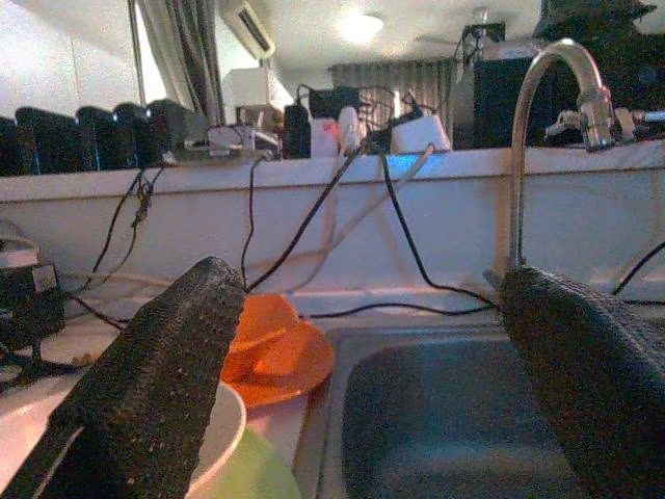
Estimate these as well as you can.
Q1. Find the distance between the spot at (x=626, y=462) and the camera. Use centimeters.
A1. ~6 cm

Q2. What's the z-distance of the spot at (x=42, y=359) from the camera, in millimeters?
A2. ~505 mm

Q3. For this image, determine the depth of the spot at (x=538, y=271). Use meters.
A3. ~0.09 m

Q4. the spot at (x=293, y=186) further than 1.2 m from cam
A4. No

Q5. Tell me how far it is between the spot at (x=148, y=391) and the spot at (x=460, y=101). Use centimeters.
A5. ~76 cm

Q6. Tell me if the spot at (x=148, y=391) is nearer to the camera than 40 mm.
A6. No

